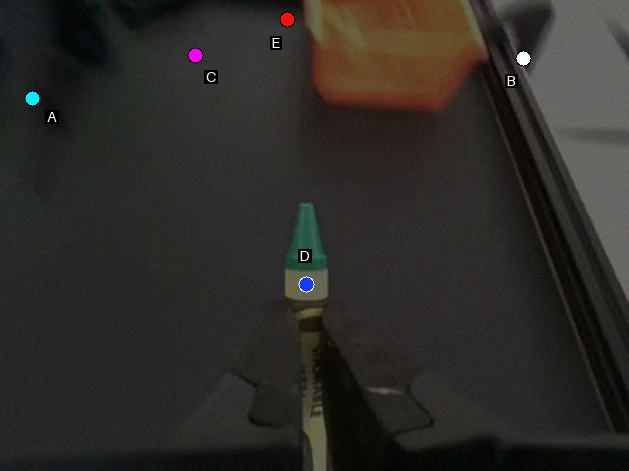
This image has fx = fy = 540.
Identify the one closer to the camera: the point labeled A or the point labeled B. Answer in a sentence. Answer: The nearer to the camera, of the point labeled A and the point labeled B, is the point labeled A.
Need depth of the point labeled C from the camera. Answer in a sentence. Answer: The point labeled C is at a depth of 428 mm.
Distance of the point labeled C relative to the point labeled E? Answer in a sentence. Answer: As the crow flies, the point labeled E to the point labeled C is 98 mm.
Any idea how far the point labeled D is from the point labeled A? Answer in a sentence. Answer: The actual distance between the point labeled D and the point labeled A is close to 110 mm.
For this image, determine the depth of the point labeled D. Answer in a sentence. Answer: From where the picture was taken, the point labeled D is about 106 mm away.
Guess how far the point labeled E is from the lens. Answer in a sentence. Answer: The camera sees the point labeled E at a depth of 476 mm.
